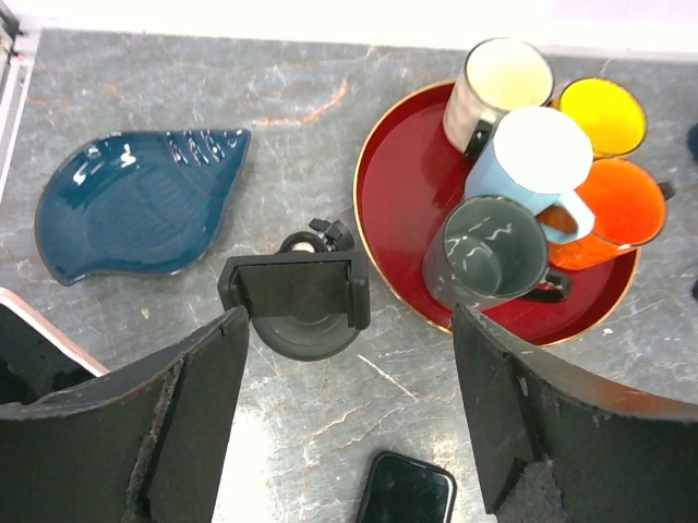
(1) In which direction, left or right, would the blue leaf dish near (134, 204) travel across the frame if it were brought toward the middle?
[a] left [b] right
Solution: b
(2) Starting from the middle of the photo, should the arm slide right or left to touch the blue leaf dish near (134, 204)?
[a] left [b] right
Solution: a
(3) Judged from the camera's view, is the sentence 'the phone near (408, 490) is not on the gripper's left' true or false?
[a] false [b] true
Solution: b
